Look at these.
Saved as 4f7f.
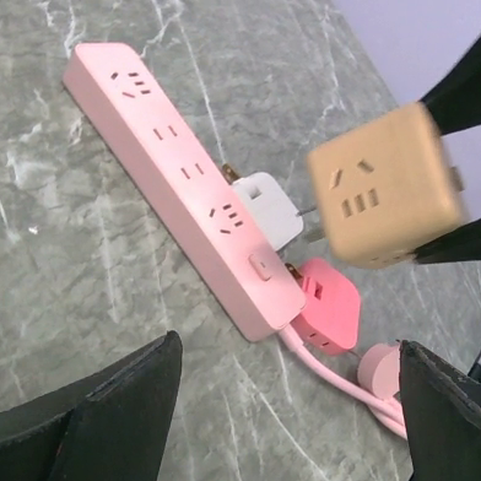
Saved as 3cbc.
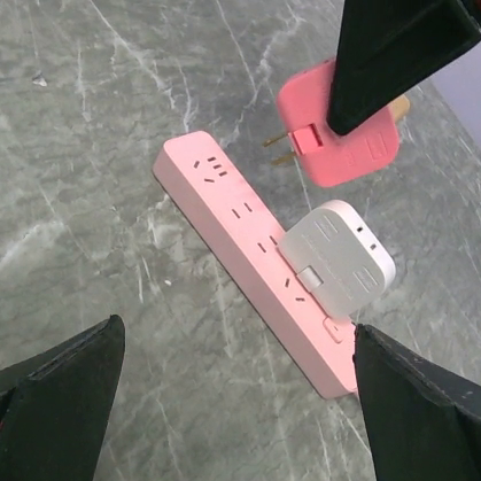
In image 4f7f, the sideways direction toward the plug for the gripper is right.
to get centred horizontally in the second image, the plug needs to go left.
